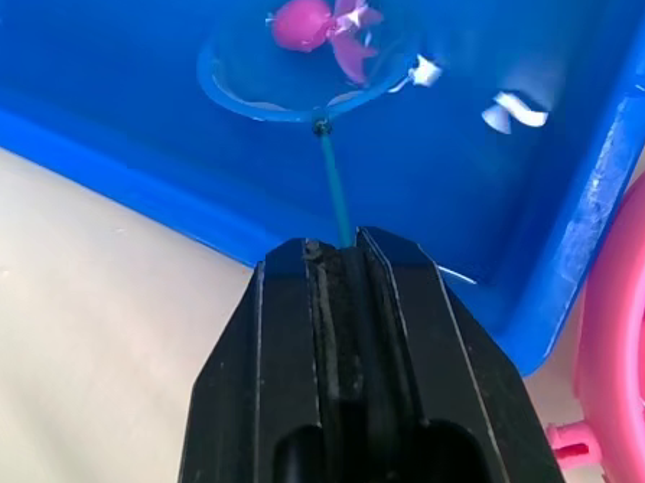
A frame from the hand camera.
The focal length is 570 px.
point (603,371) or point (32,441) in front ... point (603,371)
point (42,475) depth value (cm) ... 24.9
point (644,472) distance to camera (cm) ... 11.3
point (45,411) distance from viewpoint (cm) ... 24.9
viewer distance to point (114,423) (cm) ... 23.9
